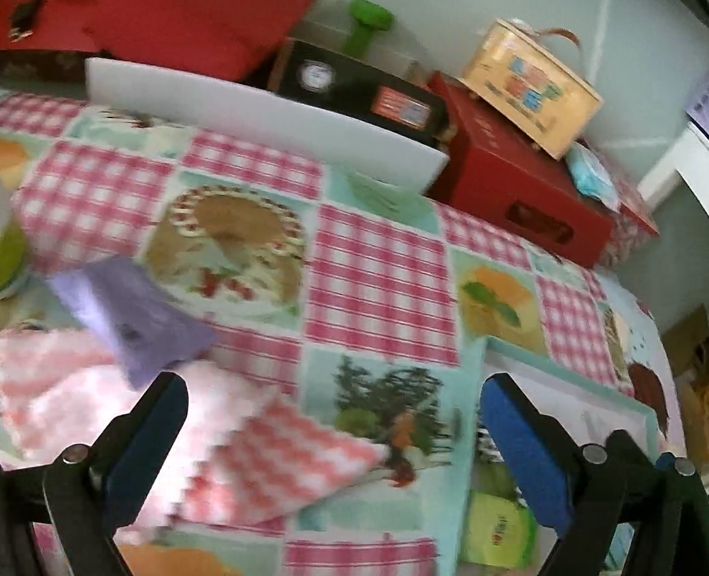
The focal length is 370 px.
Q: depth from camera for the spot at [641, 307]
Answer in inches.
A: 19.1 inches.
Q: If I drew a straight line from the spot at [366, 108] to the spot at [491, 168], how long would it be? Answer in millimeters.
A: Estimated: 184 millimeters.
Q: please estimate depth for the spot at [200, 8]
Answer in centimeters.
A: Approximately 24.9 centimeters.
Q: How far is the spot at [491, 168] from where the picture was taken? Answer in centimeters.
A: Around 42.6 centimeters.
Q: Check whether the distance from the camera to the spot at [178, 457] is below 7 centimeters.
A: no
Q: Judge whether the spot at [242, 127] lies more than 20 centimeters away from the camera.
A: yes
